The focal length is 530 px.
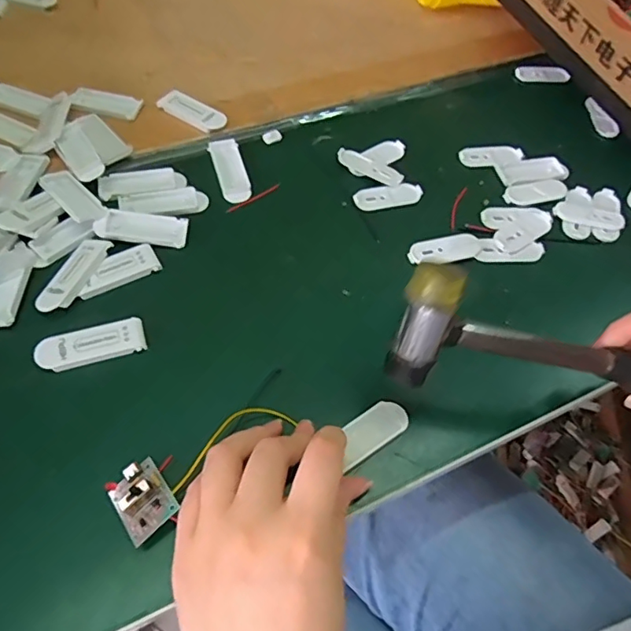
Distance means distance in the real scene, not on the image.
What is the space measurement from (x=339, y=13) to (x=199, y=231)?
29.0 centimetres

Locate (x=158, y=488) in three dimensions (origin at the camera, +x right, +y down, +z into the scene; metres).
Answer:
(-0.075, 0.082, 0.253)

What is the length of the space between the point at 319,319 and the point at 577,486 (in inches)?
34.21

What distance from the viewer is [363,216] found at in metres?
0.37

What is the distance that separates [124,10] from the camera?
1.567 feet

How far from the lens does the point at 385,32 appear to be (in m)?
0.49

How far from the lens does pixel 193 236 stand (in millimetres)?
348

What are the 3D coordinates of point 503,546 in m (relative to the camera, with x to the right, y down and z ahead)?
(0.136, 0.168, 0.386)

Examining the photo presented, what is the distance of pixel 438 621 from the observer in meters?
0.38

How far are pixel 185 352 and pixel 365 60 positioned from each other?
0.30m

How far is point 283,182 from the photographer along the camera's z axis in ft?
1.26

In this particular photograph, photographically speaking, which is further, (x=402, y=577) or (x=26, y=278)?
(x=402, y=577)

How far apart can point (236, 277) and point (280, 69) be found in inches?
8.43

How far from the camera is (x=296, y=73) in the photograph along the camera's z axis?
0.45m

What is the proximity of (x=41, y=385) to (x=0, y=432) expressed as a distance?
0.03 metres

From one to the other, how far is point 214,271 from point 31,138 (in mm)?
168

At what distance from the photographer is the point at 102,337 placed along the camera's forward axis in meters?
0.30

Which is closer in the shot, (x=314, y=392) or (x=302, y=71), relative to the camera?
(x=314, y=392)

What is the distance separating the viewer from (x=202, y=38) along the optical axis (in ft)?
1.52

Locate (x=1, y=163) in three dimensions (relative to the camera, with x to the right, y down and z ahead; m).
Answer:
(-0.212, -0.103, 0.358)

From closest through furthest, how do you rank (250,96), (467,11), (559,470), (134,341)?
(134,341)
(250,96)
(467,11)
(559,470)

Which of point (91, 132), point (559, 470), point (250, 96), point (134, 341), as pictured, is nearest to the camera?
point (134, 341)

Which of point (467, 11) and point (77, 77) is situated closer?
point (77, 77)
